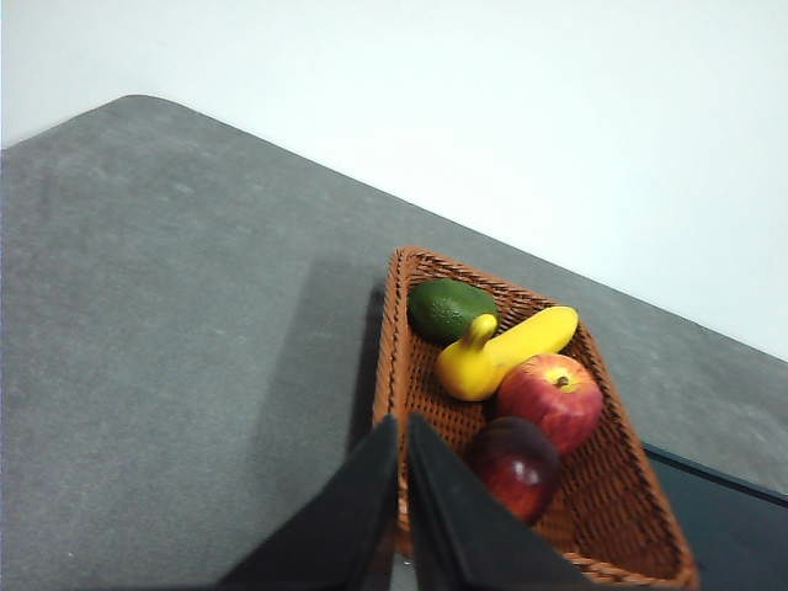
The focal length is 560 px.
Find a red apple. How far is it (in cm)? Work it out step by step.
Location: (549, 400)
Edge pixels: (511, 372), (596, 426)
Size in the image = √((596 - 511)² + (426 - 372)²) = 101 px
Actual size ≈ 6.7 cm
Distance from the camera = focal length × actual size / size in the image = 560 × 6.7 / 101 = 37.1 cm
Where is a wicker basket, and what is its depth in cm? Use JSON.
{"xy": [389, 368], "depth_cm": 34.1}
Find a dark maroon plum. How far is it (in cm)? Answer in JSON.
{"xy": [516, 466], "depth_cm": 31.5}
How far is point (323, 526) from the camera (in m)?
0.079
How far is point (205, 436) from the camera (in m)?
0.323
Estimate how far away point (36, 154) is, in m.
0.479
